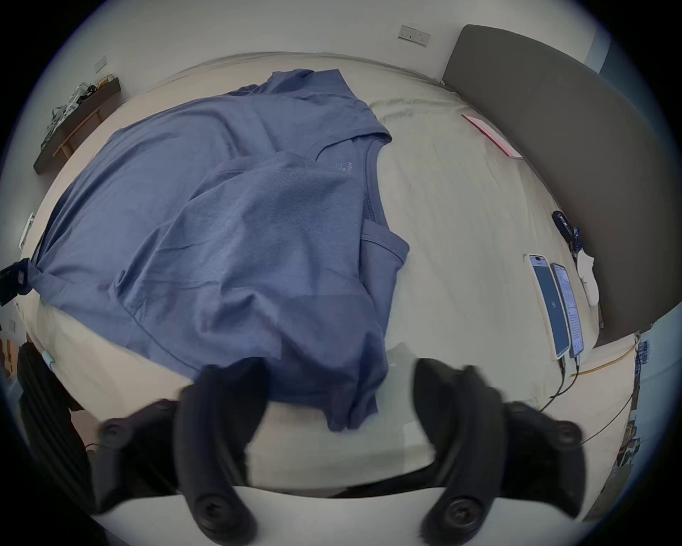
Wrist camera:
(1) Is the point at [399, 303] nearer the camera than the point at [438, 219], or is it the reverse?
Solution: point at [399, 303]
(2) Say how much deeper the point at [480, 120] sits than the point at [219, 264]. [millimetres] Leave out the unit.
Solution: 350
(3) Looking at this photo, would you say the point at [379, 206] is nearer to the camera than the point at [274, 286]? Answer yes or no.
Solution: no
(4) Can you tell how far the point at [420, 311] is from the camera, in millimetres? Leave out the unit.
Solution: 149
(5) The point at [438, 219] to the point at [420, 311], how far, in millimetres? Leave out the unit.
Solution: 106
